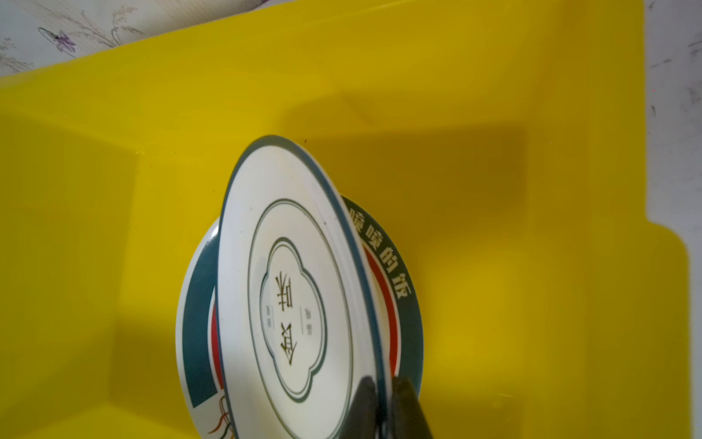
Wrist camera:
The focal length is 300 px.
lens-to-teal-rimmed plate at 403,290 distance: 14.8 cm
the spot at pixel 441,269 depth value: 17.0 cm
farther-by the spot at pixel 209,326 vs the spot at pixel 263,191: 5.3 cm
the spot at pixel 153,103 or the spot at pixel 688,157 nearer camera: The spot at pixel 688,157
